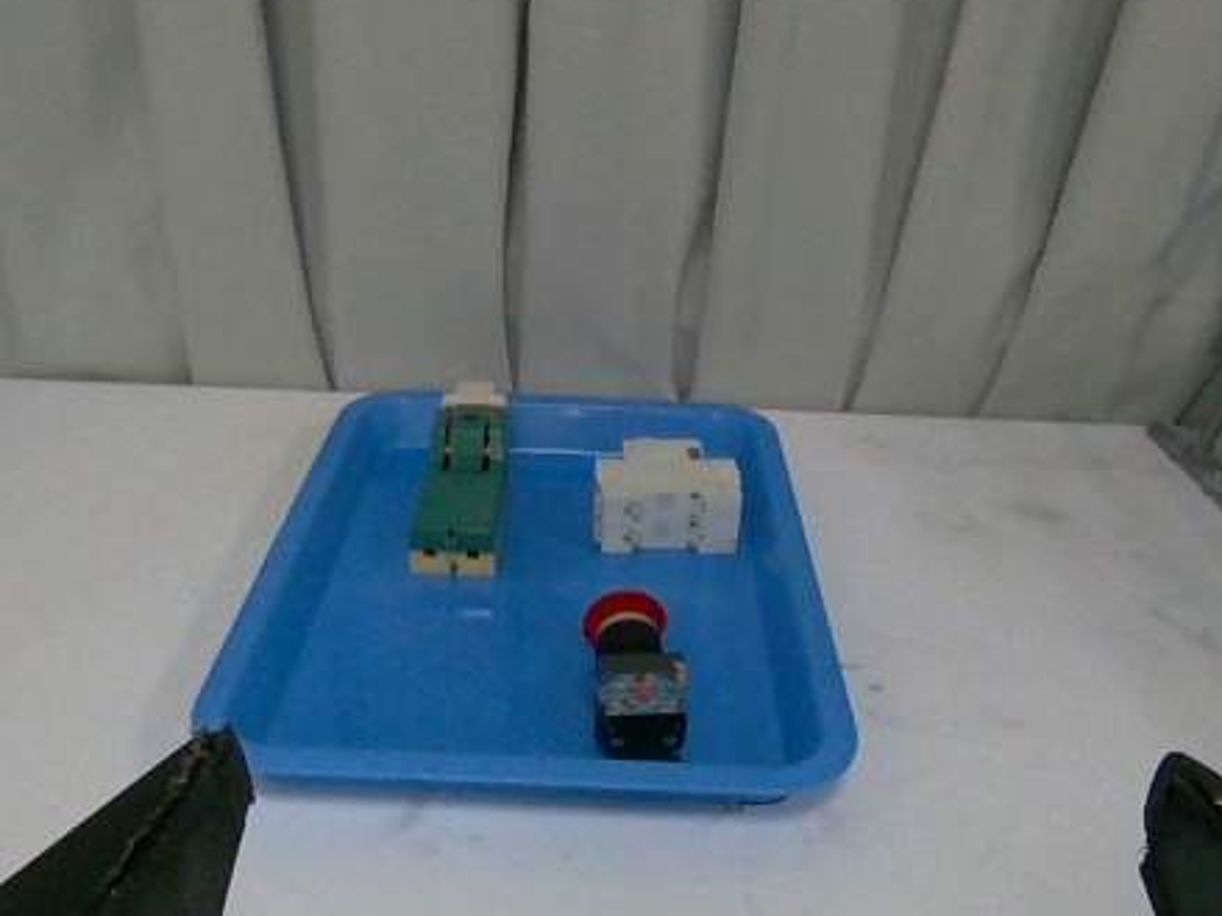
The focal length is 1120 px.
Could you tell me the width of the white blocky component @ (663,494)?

7.8 cm.

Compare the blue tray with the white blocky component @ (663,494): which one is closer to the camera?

The blue tray.

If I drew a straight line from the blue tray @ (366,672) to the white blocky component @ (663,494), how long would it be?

18.3 cm.

